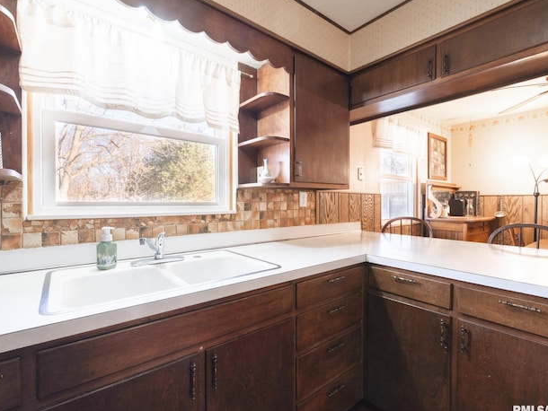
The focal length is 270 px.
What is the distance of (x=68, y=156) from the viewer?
4.21 ft

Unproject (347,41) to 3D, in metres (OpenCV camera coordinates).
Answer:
(0.53, -1.20, 1.99)

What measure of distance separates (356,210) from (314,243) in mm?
894

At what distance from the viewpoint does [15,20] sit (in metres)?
1.09

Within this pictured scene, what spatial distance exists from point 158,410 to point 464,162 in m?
5.03

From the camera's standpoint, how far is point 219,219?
5.56ft

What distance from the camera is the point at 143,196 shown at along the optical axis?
1484 millimetres

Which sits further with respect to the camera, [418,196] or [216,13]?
[418,196]

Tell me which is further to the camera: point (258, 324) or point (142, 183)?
point (142, 183)

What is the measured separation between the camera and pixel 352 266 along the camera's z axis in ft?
4.75

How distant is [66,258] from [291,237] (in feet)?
4.41

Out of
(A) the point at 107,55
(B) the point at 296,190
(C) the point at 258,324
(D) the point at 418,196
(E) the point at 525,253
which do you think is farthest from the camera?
(D) the point at 418,196

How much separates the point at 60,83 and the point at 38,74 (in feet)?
0.25

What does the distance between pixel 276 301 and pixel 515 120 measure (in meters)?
4.66

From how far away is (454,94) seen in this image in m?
1.74

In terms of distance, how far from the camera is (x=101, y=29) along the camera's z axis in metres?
1.26

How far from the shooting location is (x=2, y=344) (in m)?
0.61

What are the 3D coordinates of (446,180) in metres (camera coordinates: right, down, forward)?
(2.69, -0.39, 4.32)

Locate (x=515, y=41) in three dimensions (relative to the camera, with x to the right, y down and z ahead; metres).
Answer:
(1.15, -0.78, 1.32)

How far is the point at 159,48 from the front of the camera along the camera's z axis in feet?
4.61

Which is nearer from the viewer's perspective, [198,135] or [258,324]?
[258,324]

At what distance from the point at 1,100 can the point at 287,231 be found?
1608mm

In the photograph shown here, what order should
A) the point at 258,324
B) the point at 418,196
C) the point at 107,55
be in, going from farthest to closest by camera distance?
the point at 418,196
the point at 107,55
the point at 258,324
